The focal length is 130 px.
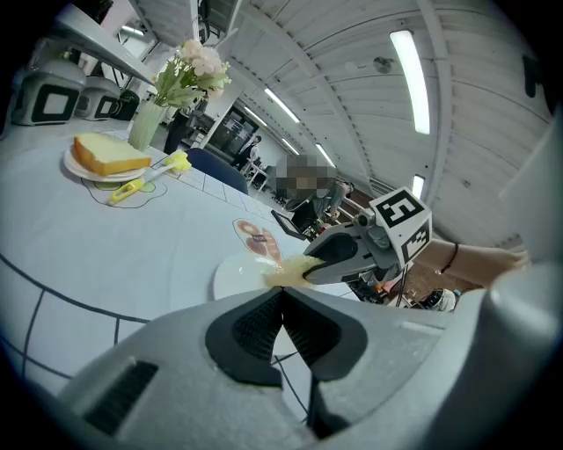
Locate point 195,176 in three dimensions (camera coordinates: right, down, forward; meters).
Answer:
(-0.256, -0.136, 0.345)

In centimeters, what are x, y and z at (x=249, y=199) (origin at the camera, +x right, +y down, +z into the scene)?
(-12.6, -8.5, 50.7)

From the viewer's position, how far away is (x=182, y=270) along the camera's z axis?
12.3cm

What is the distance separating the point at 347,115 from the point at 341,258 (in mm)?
3332

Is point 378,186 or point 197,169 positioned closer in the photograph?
point 197,169

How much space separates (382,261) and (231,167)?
1.972 ft

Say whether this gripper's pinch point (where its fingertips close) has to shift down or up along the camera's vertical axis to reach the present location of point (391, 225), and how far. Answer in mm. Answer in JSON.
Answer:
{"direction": "up", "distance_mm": 49}

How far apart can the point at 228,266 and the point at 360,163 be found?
4415 mm

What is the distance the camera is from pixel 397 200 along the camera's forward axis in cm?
15.2

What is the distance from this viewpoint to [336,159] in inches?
165.17

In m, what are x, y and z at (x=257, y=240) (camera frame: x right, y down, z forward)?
(-0.055, 0.042, 0.294)

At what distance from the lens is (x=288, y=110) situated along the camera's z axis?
9.098 ft

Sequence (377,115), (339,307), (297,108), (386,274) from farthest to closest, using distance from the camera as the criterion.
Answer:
(297,108), (377,115), (386,274), (339,307)

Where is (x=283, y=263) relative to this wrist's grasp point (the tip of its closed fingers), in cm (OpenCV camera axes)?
(-0.5, 0.7, 7.8)

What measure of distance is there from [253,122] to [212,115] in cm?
143.3

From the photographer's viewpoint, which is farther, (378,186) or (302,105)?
(378,186)

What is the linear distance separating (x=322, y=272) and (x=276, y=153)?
5055 millimetres

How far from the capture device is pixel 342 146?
3357 mm

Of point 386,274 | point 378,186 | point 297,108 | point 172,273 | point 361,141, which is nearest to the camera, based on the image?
point 172,273

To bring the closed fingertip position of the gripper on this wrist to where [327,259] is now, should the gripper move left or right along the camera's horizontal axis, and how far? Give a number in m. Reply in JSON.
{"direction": "right", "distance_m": 0.072}

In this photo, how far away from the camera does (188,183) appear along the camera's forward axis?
0.287m

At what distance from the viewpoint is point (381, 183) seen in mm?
3241

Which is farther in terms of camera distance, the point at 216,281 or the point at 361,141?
the point at 361,141

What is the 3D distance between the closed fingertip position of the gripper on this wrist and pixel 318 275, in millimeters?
82

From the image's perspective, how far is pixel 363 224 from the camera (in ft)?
0.600

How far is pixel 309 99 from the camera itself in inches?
95.97
